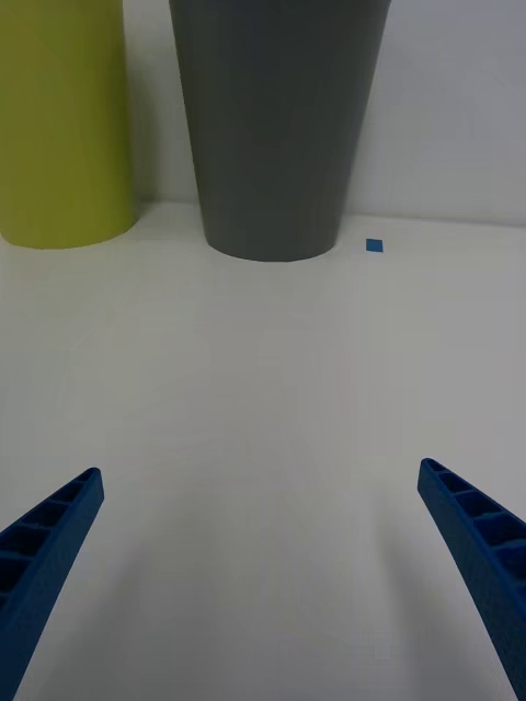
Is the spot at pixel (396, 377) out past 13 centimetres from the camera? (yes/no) yes
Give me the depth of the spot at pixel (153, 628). 17.1 centimetres
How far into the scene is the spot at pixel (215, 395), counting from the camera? 28.5 centimetres
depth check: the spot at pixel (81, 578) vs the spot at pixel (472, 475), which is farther the spot at pixel (472, 475)
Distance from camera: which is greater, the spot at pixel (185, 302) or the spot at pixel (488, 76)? the spot at pixel (488, 76)
